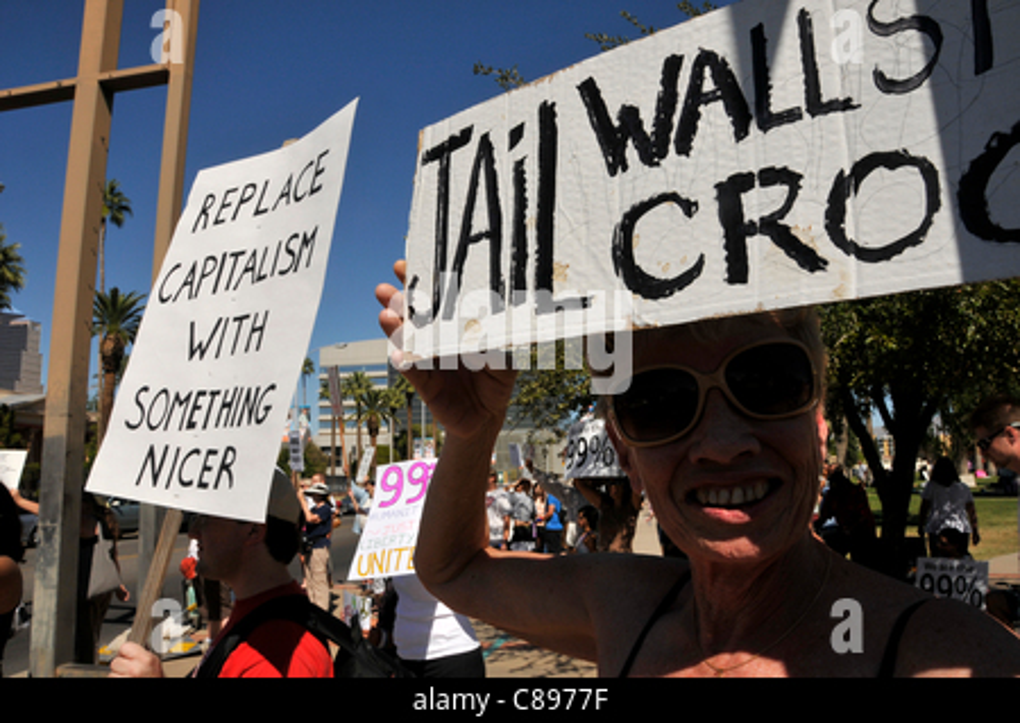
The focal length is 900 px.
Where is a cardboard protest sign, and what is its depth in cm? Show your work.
Location: (225, 332)
Edges: (162, 504), (352, 105)
Apparent size = sqrt((352 - 162)^2 + (504 - 105)^2) = 442 px
True size: about 72.4 cm
Depth = focal length * true size / apparent size = 900 * 72.4 / 442 = 147.4 cm
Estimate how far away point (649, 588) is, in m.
1.21
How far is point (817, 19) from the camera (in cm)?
94.5
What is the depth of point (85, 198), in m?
2.12
